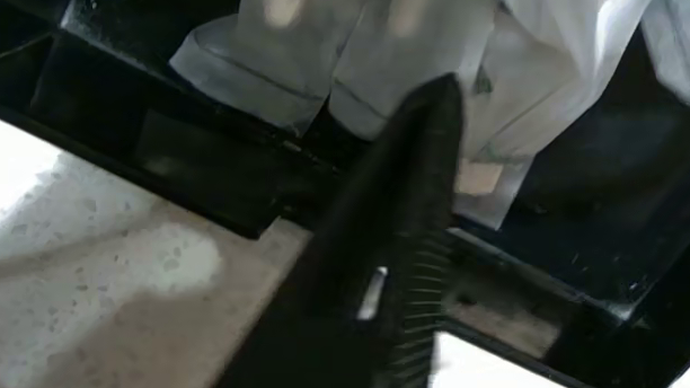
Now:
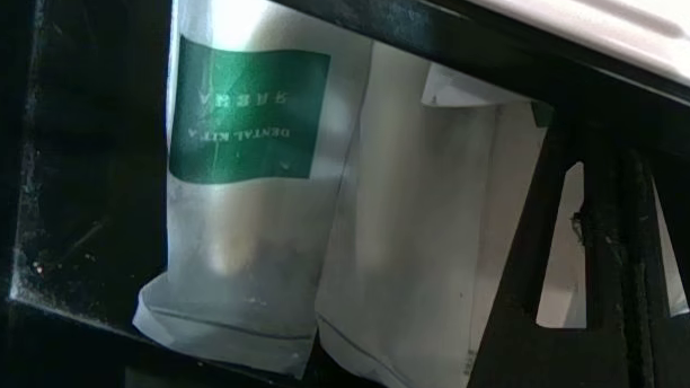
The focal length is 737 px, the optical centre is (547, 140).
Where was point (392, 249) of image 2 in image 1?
[415, 23]
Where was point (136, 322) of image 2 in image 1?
[175, 63]
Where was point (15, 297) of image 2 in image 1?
[65, 26]
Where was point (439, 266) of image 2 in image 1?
[449, 42]
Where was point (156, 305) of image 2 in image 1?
[209, 43]
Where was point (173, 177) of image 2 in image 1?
out of view
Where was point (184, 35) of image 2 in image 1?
out of view
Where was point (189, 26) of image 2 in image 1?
out of view
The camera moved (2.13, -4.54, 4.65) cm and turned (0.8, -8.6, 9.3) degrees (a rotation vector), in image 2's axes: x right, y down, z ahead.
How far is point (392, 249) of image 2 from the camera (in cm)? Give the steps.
In image 1: (415, 23)
Lens distortion: small
With the camera's turn undone = (415, 23) rotated by (-0.8, 8.6, -9.3) degrees = (511, 49)
Shift in y = 49 - 249 = -200 px
Pixels from centre = 49 - 140 = -91 px
Depth = (focal length * move down - pixels from centre * move ahead) / shift = (737 * (-4.54) - (-91) * 4.65) / (-200) = (-3345.98 - (-423.15)) / (-200) = -2922.83 / (-200) = 14.6 cm
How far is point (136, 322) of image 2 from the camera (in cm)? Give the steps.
In image 1: (175, 63)
Lens distortion: small
With the camera's turn undone = (175, 63) rotated by (-0.8, 8.6, -9.3) degrees = (299, 126)
Shift in y = 126 - 322 = -196 px
Pixels from centre = 126 - 140 = -14 px
Depth = (focal length * move down - pixels from centre * move ahead) / shift = (737 * (-4.54) - (-14) * 4.65) / (-196) = (-3345.98 - (-65.1)) / (-196) = -3280.88 / (-196) = 16.7 cm
